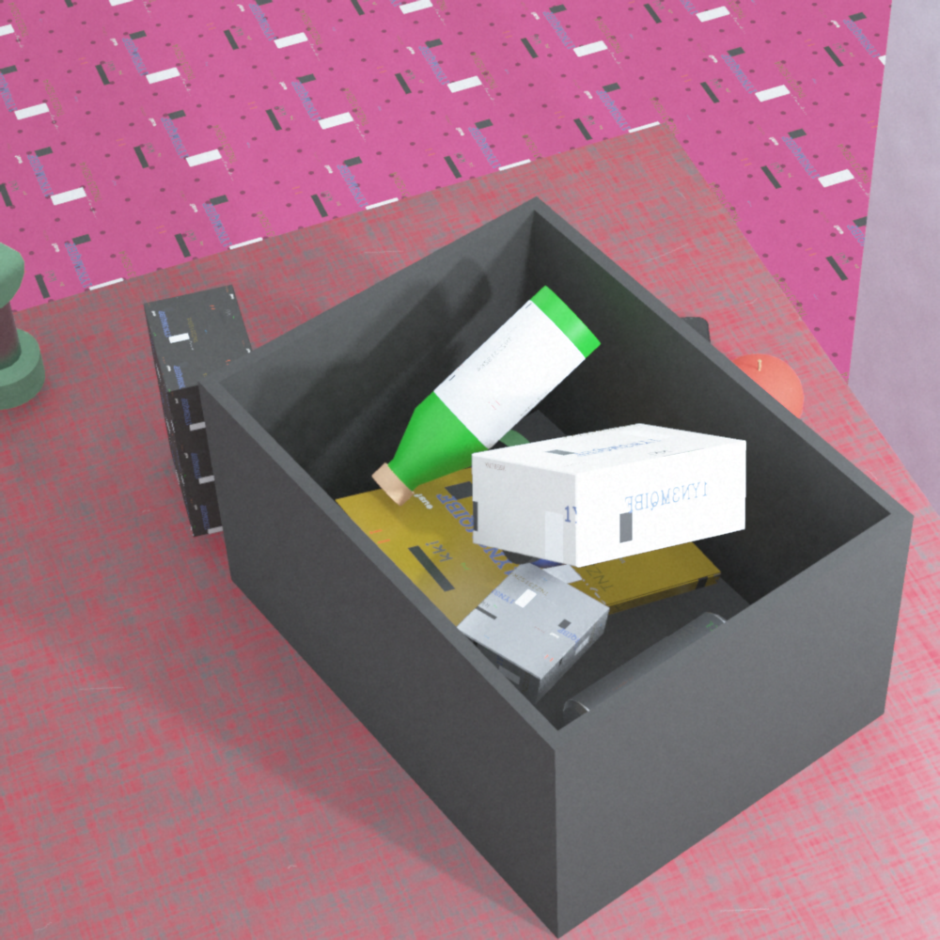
Looking at this photo, what's the depth of the box at (607, 493)? 5.2 ft
Is the distance from the camera to the spot at (54, 318) smaller than the distance from the camera to the spot at (749, 516)? No
So how far away from us is the spot at (736, 598) in this picture? 6.1 ft
How far away from the viewer does the bottle at (488, 394) sit? 5.7 ft
Estimate the distance from the camera to the spot at (611, 379). 6.1 ft
